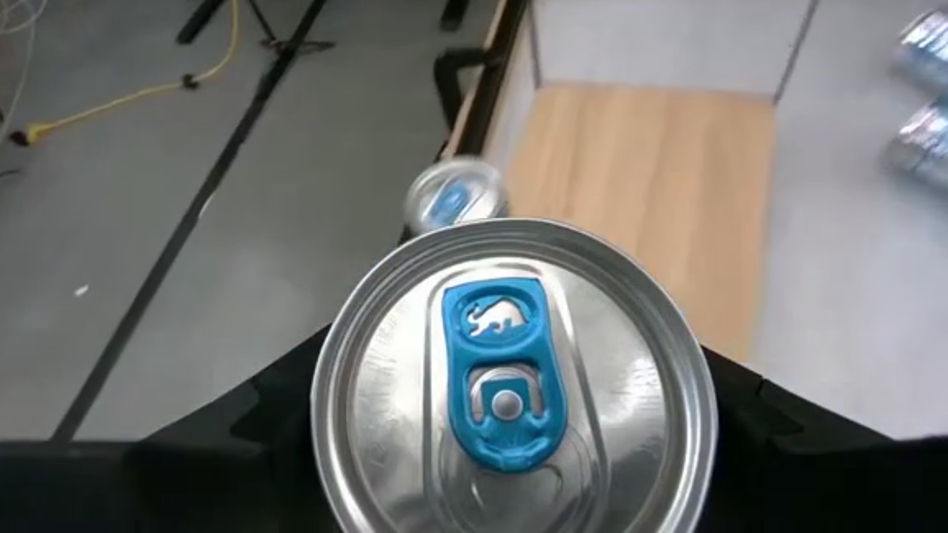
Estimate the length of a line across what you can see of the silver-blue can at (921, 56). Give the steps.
True span ≈ 5.6 cm
Edge pixels: (921, 15), (921, 82)
Span in pixels = 82 − 15 = 67 px
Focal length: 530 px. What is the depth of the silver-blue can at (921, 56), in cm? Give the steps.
Depth = focal length × true span / span in pixels = 530 × 5.6 / 67 = 44.3 cm
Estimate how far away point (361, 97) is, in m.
2.059
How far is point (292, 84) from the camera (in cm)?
222.5
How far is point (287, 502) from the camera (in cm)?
6.4
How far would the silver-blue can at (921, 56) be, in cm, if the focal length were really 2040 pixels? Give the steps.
Depth = focal length × true span / span in pixels = 2040 × 5.6 / 67 = 170.5 cm
